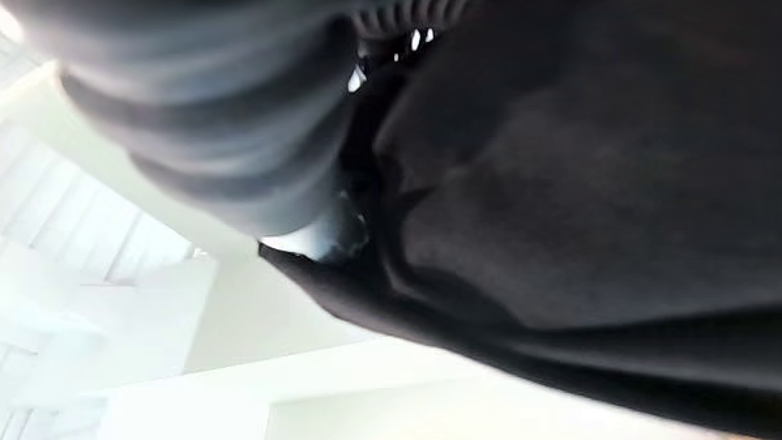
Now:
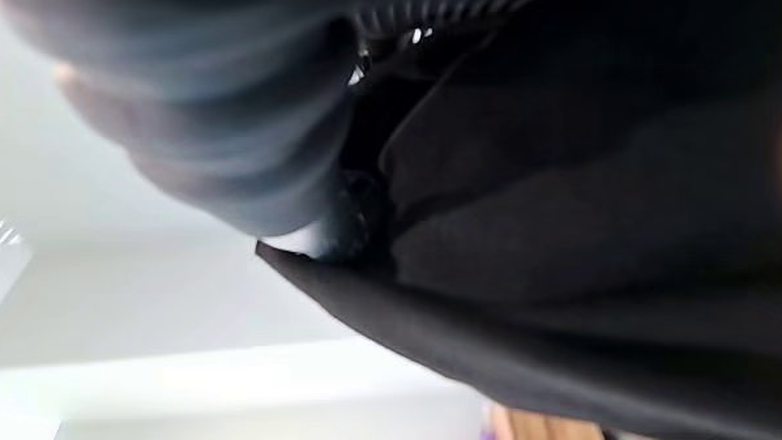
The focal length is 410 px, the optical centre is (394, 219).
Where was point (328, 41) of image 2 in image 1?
on the gripper
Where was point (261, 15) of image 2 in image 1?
on the gripper
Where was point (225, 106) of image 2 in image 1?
on the gripper
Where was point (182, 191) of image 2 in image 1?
on the gripper
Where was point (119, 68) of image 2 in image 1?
on the gripper
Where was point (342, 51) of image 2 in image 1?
on the gripper
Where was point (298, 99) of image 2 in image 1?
on the gripper
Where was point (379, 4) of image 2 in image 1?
on the gripper
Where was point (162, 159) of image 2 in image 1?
on the gripper
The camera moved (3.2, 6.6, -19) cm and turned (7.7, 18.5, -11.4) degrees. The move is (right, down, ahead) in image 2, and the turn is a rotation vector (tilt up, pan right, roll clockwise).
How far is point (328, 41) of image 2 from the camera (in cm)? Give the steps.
Match in image 1: it moves with the camera, so can't triangulate
Depth by eye: about 7.7 cm
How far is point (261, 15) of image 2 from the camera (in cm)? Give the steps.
Match in image 1: it moves with the camera, so can't triangulate
Depth by eye: about 6.1 cm
